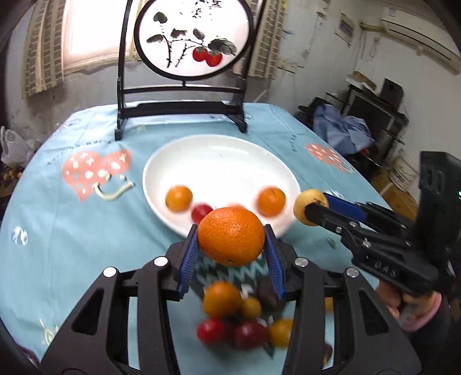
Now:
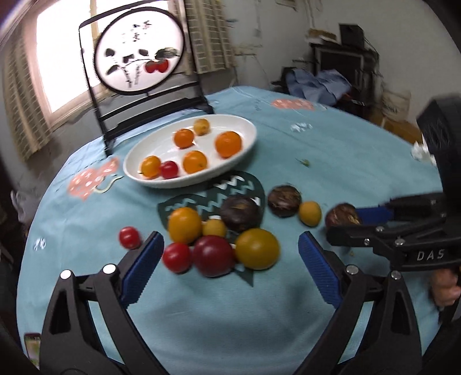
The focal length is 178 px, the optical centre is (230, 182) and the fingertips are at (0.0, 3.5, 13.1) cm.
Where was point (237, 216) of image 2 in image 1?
[274, 302]
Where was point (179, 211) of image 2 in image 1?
[220, 286]
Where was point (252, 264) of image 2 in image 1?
[279, 345]
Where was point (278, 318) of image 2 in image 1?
out of view
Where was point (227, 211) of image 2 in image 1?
[265, 293]
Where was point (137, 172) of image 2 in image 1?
[160, 199]
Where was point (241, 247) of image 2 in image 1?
[277, 333]
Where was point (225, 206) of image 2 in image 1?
[264, 287]
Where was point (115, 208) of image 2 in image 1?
[123, 235]
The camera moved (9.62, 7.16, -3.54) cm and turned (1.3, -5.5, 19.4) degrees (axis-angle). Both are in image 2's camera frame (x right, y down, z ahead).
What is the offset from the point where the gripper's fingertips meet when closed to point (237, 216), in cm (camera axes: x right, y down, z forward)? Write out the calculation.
In image 1: (274, 302)
Lens distortion: too large to triangulate
Estimated depth ≈ 18.1 cm
Right of the camera = (x − centre x) × depth / focal length = (237 − 230) × 18.1 / 178 = 0.7 cm
Down from the camera = (y − centre y) × depth / focal length = (216 − 182) × 18.1 / 178 = 3.5 cm
From the fingertips = (right, down, depth) − fingertips = (0.7, 3.5, 18.1) − (0.0, 3.5, 13.1) = (0.7, 0.0, 5.0) cm
If I closed now, would that point be between the fingertips? no
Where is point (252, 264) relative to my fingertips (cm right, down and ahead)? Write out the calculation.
In image 1: (279, 345)
Lens distortion: too large to triangulate
Estimated depth ≈ 13.6 cm
Right of the camera ≈ 1.8 cm
Down from the camera ≈ 6.8 cm
From the fingertips = (right, down, depth) − fingertips = (1.8, 6.8, 13.6) − (0.0, 3.5, 13.1) = (1.8, 3.3, 0.5) cm
If I closed now, would that point be between the fingertips? no
